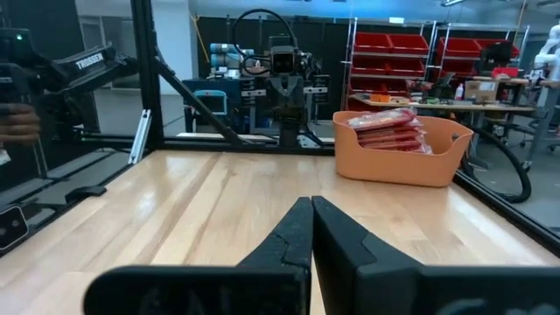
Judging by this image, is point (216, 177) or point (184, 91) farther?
point (184, 91)

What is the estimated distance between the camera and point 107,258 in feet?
1.129

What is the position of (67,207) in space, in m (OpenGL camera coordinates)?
(-0.342, -0.078, -0.449)

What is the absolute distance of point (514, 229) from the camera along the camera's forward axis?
438 millimetres

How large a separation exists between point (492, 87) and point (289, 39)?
3.345 meters

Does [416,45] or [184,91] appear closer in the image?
[184,91]

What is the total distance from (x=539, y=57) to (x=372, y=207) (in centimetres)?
331.6

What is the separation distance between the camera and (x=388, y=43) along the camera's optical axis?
3.791 meters

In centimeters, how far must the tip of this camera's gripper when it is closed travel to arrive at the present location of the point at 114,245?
35.8

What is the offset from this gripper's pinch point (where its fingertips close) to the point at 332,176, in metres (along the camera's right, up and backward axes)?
(0.102, -0.019, -0.505)

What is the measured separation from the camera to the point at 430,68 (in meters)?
3.986

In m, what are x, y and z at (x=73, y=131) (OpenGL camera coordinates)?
(-0.551, 0.072, -0.745)

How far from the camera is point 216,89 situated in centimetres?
258.6

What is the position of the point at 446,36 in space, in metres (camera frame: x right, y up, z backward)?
(2.326, 1.723, -3.939)

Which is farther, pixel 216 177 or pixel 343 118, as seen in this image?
pixel 343 118

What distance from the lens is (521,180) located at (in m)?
2.574

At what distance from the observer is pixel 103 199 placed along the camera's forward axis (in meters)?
0.482

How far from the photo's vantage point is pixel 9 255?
341mm

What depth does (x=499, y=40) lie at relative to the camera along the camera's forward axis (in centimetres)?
387.1

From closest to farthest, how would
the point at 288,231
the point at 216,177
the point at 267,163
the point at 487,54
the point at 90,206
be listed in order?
1. the point at 288,231
2. the point at 90,206
3. the point at 216,177
4. the point at 267,163
5. the point at 487,54

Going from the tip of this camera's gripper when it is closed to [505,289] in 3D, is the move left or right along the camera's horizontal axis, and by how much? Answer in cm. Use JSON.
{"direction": "right", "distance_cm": 1.7}

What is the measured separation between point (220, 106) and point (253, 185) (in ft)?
7.079

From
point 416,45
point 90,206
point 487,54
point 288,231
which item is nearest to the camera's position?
point 288,231

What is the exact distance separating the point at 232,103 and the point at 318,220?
2635 mm

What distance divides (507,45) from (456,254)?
13.979 ft

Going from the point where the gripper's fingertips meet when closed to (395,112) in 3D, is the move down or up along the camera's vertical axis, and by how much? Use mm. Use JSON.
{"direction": "up", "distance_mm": 119}

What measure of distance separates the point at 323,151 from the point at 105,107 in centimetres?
390.6
